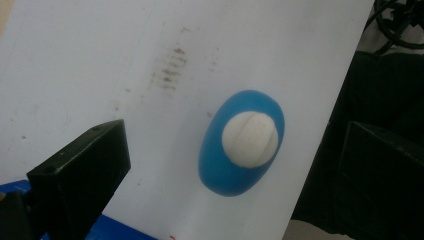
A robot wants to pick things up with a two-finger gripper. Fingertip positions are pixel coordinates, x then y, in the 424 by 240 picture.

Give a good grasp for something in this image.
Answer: [[195, 131], [284, 166]]

